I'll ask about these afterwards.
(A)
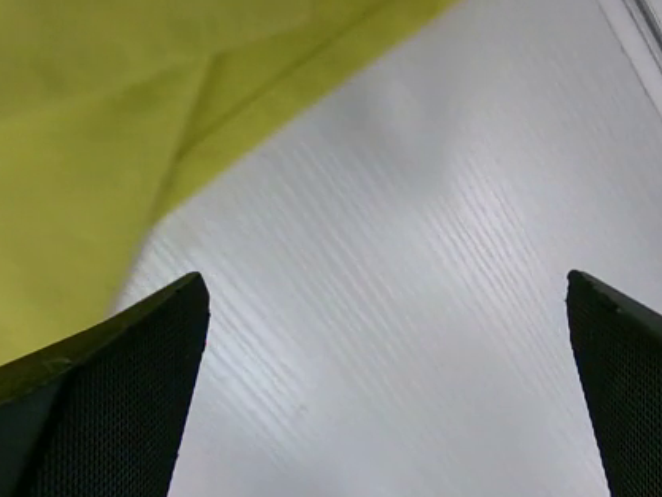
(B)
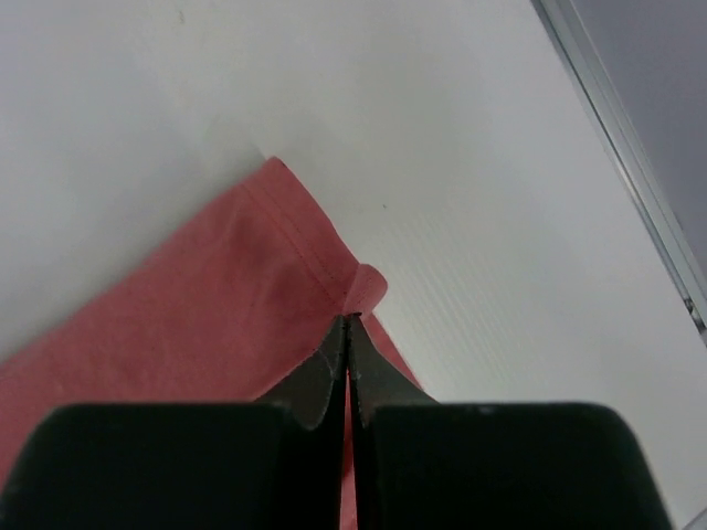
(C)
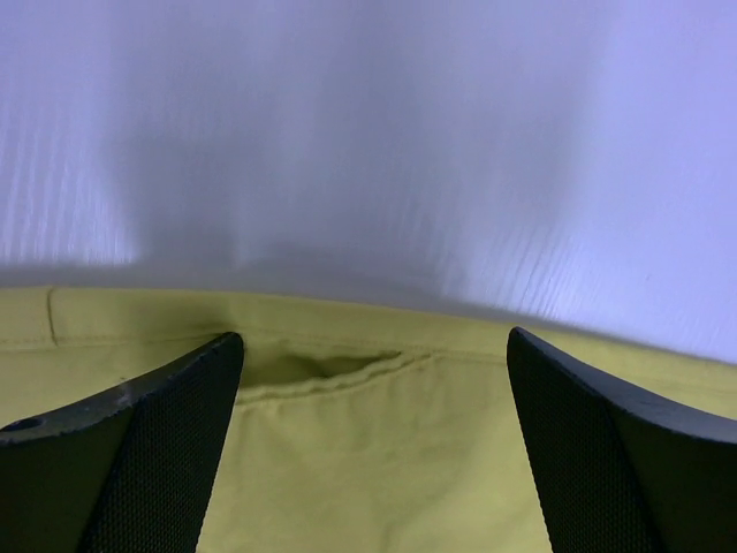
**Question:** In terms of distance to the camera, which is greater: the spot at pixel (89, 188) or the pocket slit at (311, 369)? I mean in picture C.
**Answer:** the pocket slit at (311, 369)

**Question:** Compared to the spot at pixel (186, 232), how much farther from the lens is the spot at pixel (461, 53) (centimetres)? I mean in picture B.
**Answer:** around 3.4 centimeters

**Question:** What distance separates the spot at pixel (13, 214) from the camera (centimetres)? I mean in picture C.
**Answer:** around 12.2 centimeters

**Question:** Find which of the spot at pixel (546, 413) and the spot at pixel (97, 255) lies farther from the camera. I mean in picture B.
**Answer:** the spot at pixel (97, 255)

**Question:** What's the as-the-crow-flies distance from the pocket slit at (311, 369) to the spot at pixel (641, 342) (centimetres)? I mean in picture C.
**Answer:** around 14.2 centimeters

